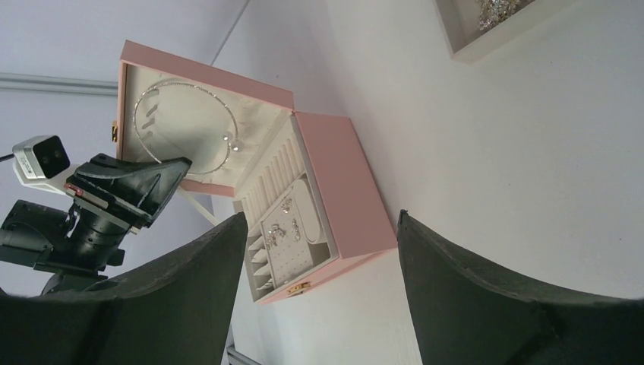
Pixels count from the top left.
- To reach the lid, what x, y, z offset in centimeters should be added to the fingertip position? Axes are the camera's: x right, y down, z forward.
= (-14.2, -9.6, 22.6)
